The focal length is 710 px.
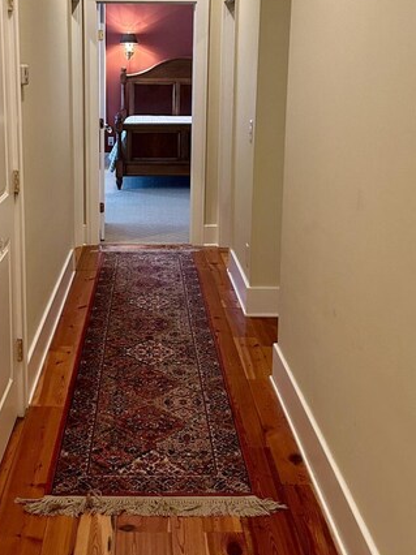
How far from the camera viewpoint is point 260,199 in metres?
4.03

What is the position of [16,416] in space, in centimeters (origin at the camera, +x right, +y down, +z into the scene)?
(-77, 56, 287)

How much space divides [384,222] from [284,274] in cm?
128

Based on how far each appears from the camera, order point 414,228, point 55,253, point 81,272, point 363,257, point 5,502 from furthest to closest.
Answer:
point 81,272 > point 55,253 > point 5,502 > point 363,257 > point 414,228

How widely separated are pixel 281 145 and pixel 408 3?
235 cm

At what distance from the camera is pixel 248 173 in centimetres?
421

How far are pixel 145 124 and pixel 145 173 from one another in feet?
1.86

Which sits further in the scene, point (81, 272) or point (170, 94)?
point (170, 94)

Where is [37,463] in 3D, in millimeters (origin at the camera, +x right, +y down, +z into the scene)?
(-627, 674, 2632)

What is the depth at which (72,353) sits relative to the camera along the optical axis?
3.60 meters

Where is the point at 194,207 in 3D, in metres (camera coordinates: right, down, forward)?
(-0.11, -0.56, 5.66)

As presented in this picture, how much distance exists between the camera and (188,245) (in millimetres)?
5723

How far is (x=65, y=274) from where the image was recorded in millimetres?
4419

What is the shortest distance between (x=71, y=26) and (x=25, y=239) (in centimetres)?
223

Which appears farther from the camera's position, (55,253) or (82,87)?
(82,87)

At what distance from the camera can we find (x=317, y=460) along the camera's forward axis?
2.53 meters

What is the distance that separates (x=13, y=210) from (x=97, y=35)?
302 cm

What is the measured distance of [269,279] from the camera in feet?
13.7

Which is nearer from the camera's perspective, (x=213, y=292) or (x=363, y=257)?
(x=363, y=257)

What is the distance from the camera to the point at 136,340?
3782 millimetres

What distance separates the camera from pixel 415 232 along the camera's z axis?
1.62m

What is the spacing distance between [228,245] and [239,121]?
1110mm

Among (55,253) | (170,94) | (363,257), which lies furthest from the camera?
(170,94)
